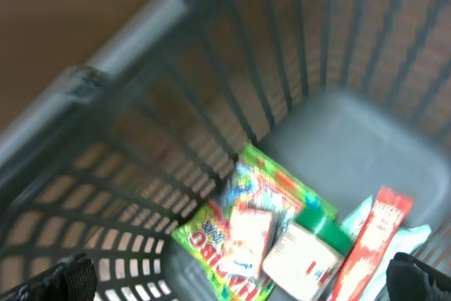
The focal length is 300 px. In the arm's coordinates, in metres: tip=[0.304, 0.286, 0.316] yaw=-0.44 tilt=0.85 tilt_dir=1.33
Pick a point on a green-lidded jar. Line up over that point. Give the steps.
Green-lidded jar: pixel (303, 260)
Going straight down, the gripper lands at: (289, 276)
Offset right in the picture ≈ 0.015 m
Offset up in the picture ≈ 0.015 m
Picture right, in the arm's axes = (cos(yaw), sin(yaw)) = (cos(-0.44), sin(-0.44)) = (0.905, -0.426)
Picture up, in the arm's axes = (-sin(yaw), cos(yaw)) = (0.426, 0.905)
Move = offset right * picture right + offset up * picture up = 0.015 * (0.905, -0.426) + 0.015 * (0.426, 0.905) = (0.020, 0.007) m
Goal = tip + move = (0.304, 0.286) + (0.020, 0.007) = (0.324, 0.293) m
Length of the move = sqrt(0.020^2 + 0.007^2) = 0.021 m
Lined up to begin with (within 0.02 m)? 0.021 >= 0.02, so no
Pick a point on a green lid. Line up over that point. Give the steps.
Green lid: pixel (311, 218)
Going straight down, the gripper lands at: (289, 276)
Offset right in the picture ≈ 0.026 m
Offset up in the picture ≈ 0.058 m
Picture right, in the arm's axes = (cos(yaw), sin(yaw)) = (cos(-0.44), sin(-0.44)) = (0.905, -0.426)
Picture up, in the arm's axes = (-sin(yaw), cos(yaw)) = (0.426, 0.905)
Move = offset right * picture right + offset up * picture up = 0.026 * (0.905, -0.426) + 0.058 * (0.426, 0.905) = (0.048, 0.041) m
Goal = tip + move = (0.304, 0.286) + (0.048, 0.041) = (0.352, 0.327) m
Length of the move = sqrt(0.048^2 + 0.041^2) = 0.063 m
Lined up to begin with (within 0.02 m)? 0.063 >= 0.02, so no
